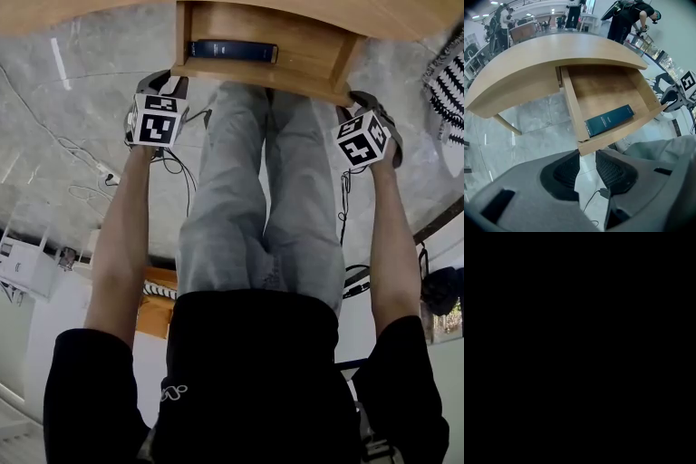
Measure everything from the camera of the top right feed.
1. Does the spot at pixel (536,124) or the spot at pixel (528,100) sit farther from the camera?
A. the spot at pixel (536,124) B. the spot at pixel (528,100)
A
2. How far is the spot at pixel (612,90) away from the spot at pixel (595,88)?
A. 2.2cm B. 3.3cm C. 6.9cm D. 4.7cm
C
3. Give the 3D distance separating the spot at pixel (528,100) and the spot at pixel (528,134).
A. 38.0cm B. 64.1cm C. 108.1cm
A
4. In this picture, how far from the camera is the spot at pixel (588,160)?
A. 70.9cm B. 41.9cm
B
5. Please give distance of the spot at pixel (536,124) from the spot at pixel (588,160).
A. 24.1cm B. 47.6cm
B
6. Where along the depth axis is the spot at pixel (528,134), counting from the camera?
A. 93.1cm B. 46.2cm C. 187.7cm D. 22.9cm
B
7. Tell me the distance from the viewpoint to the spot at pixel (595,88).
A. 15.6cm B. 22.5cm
B
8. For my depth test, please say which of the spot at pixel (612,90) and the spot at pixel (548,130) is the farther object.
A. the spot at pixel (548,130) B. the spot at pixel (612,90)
A
